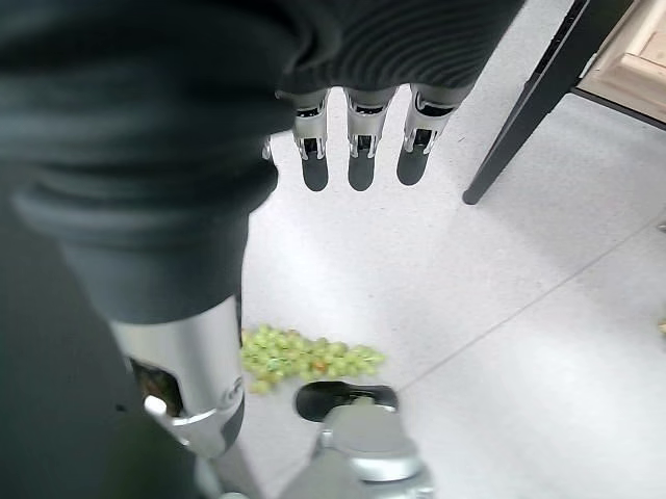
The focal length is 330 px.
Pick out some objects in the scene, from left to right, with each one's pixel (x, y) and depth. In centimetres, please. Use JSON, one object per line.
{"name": "green grape bunch", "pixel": [274, 356], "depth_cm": 60.4}
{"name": "black metal rack", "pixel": [587, 23], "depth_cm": 27.5}

